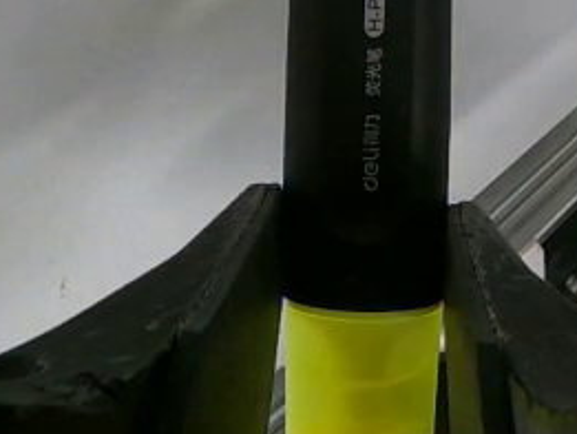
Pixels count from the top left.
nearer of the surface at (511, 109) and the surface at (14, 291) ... The surface at (14, 291)
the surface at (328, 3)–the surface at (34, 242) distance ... 136 mm
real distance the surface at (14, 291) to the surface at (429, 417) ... 138 mm
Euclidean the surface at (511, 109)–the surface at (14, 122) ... 224 mm
